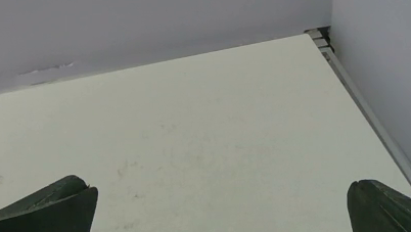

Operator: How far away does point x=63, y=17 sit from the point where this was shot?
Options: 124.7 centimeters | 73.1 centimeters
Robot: 73.1 centimeters
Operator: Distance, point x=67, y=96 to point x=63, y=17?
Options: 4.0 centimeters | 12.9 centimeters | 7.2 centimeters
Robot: 12.9 centimeters
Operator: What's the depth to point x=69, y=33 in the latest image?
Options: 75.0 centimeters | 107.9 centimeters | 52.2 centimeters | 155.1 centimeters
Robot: 75.0 centimeters
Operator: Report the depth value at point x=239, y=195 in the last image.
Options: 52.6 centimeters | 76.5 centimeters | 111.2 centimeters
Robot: 52.6 centimeters
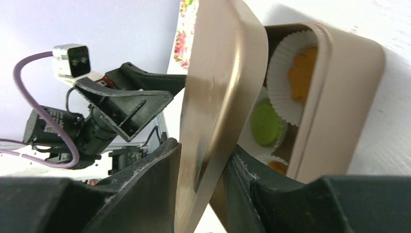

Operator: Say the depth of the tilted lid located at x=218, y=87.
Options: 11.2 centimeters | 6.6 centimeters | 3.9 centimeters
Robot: 11.2 centimeters
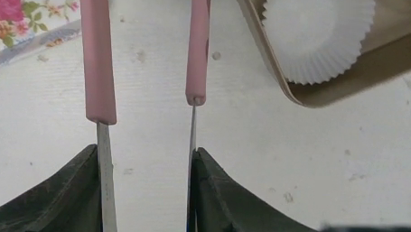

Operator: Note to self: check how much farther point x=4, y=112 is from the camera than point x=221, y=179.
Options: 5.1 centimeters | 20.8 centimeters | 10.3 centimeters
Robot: 20.8 centimeters
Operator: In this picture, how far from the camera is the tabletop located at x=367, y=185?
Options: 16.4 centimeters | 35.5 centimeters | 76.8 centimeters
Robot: 35.5 centimeters
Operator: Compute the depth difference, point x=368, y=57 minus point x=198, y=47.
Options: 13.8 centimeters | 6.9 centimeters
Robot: 13.8 centimeters
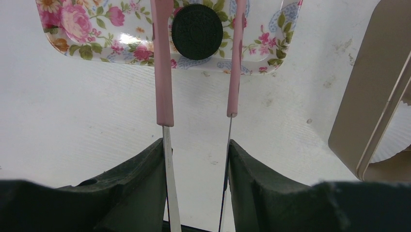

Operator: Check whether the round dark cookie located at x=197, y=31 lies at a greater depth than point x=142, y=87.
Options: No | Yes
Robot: No
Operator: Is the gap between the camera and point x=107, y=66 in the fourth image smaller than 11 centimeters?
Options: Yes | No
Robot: No
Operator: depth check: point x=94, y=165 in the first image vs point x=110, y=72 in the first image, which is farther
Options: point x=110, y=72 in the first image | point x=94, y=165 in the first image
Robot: point x=110, y=72 in the first image
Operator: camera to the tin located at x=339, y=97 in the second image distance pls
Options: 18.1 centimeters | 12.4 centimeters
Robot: 12.4 centimeters
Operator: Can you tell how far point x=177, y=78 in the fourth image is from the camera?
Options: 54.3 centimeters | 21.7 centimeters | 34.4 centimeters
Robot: 21.7 centimeters
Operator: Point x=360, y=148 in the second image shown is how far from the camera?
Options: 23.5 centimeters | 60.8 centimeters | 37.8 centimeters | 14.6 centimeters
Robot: 14.6 centimeters
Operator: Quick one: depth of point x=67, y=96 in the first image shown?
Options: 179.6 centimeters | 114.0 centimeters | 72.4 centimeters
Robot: 72.4 centimeters
